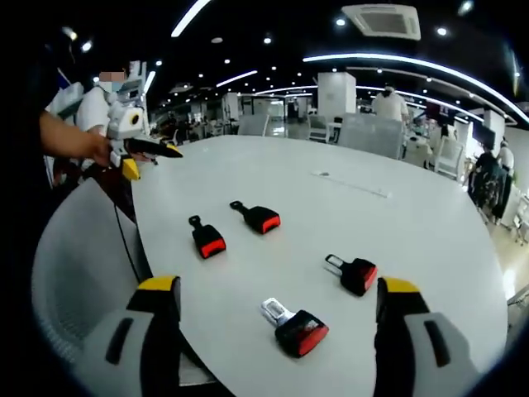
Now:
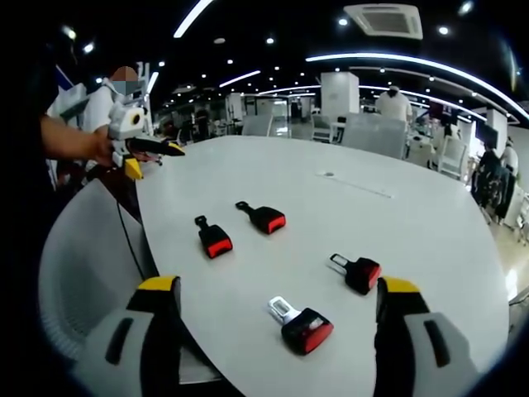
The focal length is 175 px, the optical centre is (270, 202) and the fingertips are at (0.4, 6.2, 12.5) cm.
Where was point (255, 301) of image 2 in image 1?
[250, 302]
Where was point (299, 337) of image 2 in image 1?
[293, 340]
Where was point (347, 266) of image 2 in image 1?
[342, 267]
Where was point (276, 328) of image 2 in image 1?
[270, 330]
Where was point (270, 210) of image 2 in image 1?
[265, 210]
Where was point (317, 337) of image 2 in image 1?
[312, 339]
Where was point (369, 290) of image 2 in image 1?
[365, 292]
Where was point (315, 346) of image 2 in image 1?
[309, 349]
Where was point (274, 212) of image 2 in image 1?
[268, 211]
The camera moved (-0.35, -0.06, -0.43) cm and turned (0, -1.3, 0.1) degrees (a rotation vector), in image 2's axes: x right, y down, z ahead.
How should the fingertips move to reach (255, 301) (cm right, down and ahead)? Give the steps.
Same point in image 1: (250, 302)
Lens distortion: too large to triangulate
Depth by eye ≈ 21.9 cm
Right of the camera ≈ -2.2 cm
Down from the camera ≈ 14.1 cm
Offset = (right, down, depth) − fingertips = (-2.2, 14.1, 21.9) − (0.4, 6.2, 12.5) = (-2.6, 7.9, 9.4) cm
Between the fingers? no
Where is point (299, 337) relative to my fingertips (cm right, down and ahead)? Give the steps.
Same point in image 1: (293, 340)
Lens distortion: too large to triangulate
Depth by eye ≈ 14.6 cm
Right of the camera ≈ 3.1 cm
Down from the camera ≈ 14.7 cm
Offset = (right, down, depth) − fingertips = (3.1, 14.7, 14.6) − (0.4, 6.2, 12.5) = (2.7, 8.5, 2.1) cm
Between the fingers? no
